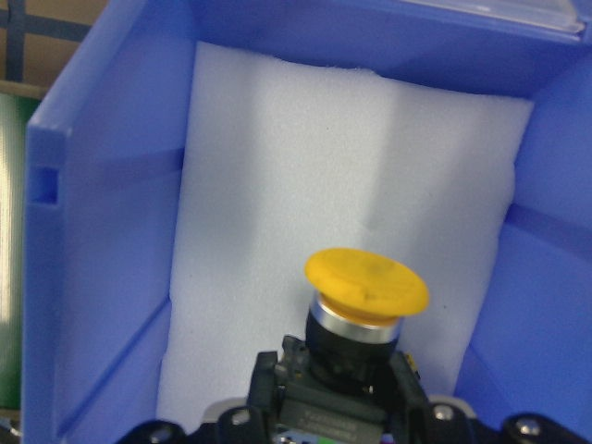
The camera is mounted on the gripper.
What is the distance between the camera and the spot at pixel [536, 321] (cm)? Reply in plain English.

The spot at pixel [536, 321] lies at roughly 19.3 cm from the camera.

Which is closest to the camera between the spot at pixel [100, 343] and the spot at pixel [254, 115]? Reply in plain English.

Of the two, the spot at pixel [100, 343] and the spot at pixel [254, 115], the one nearest the camera is the spot at pixel [100, 343].

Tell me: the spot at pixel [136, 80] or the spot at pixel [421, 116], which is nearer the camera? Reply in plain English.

Of the spot at pixel [421, 116] and the spot at pixel [136, 80], the one nearer the lens is the spot at pixel [136, 80].

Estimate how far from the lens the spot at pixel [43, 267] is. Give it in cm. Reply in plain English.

From where the picture was taken, the spot at pixel [43, 267] is about 12.4 cm away.

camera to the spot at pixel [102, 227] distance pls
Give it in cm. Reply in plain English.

As far as I can tell, the spot at pixel [102, 227] is 14.5 cm from the camera.

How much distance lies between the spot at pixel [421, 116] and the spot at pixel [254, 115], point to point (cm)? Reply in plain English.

distance from the spot at pixel [421, 116] to the spot at pixel [254, 115] is roughly 8.5 cm

